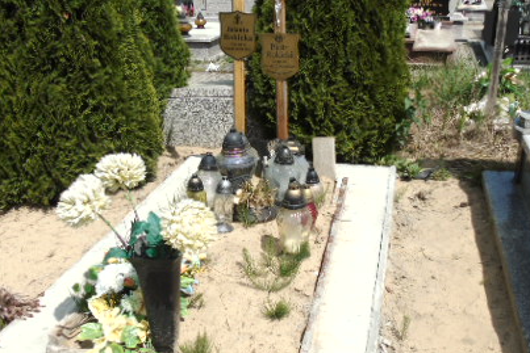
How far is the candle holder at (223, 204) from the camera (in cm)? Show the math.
Endpoints: (225, 175), (221, 233)
Actual size ≈ 25.5 cm
Apparent size = sqrt((225 - 221)^2 + (233 - 175)^2) = 58 px
Focal length ≈ 610 px
Depth = focal length * actual size / apparent size = 610 * 25.5 / 58 = 268.2 cm
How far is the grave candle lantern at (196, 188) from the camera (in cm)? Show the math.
Endpoints: (197, 173), (205, 203)
Actual size ≈ 15.0 cm
Apparent size = sqrt((205 - 197)^2 + (203 - 173)^2) = 31 px
Depth = focal length * actual size / apparent size = 610 * 15.0 / 31 = 295.2 cm
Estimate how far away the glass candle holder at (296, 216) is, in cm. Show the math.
Endpoints: (289, 182), (299, 252)
Actual size ≈ 29.2 cm
Apparent size = sqrt((299 - 289)^2 + (252 - 182)^2) = 71 px
Depth = focal length * actual size / apparent size = 610 * 29.2 / 71 = 250.9 cm
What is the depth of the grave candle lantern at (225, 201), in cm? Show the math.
Endpoints: (225, 175), (222, 233)
Actual size ≈ 25.5 cm
Apparent size = sqrt((225 - 222)^2 + (233 - 175)^2) = 58 px
Depth = focal length * actual size / apparent size = 610 * 25.5 / 58 = 268.2 cm
